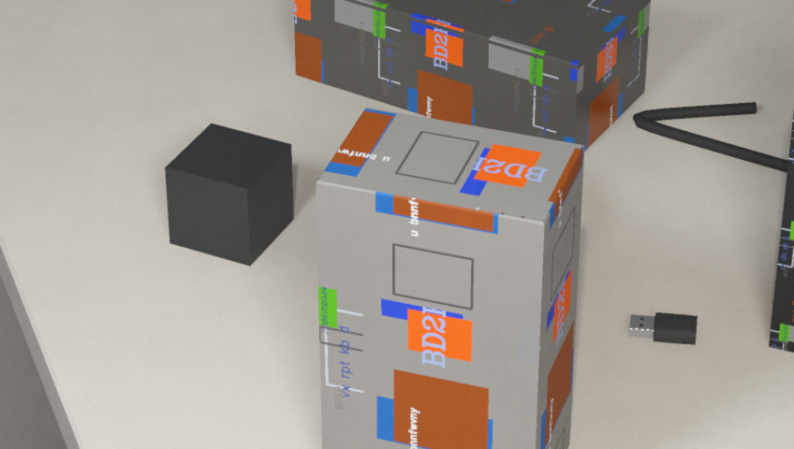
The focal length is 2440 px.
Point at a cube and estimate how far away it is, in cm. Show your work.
Position in the image: (229, 194)
Opposite edges: (213, 254), (245, 132)
Apparent size = √((245 − 213)² + (254 − 132)²) = 126 px
Actual size ≈ 6.6 cm
Depth = focal length × actual size ÷ apparent size = 2440 × 6.6 ÷ 126 = 127.8 cm
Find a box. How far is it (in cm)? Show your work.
Position in the image: (448, 286)
Opposite edges: (318, 278), (577, 278)
Apparent size = 577 − 318 = 259 px
Actual size ≈ 11.6 cm
Depth = focal length × actual size ÷ apparent size = 2440 × 11.6 ÷ 259 = 109.3 cm
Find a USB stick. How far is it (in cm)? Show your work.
Position in the image: (665, 327)
Opposite edges: (630, 324), (696, 330)
Apparent size = √((696 − 630)² + (330 − 324)²) = 66 px
Actual size ≈ 3.2 cm
Depth = focal length × actual size ÷ apparent size = 2440 × 3.2 ÷ 66 = 118.3 cm
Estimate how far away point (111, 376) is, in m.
1.185
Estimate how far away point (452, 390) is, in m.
1.061
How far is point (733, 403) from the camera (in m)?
1.167
